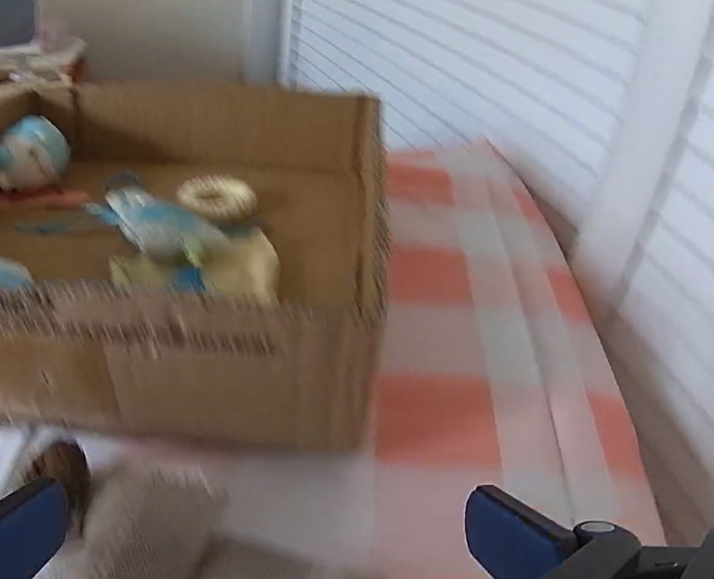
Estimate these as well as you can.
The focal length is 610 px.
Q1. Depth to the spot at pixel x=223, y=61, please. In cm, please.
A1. Roughly 101.4 centimeters from the viewpoint.

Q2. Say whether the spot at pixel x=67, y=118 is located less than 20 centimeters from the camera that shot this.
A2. No.

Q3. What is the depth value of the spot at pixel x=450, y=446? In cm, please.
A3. 26.6 centimeters.

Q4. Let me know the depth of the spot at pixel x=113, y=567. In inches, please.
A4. About 6.7 inches from the camera.

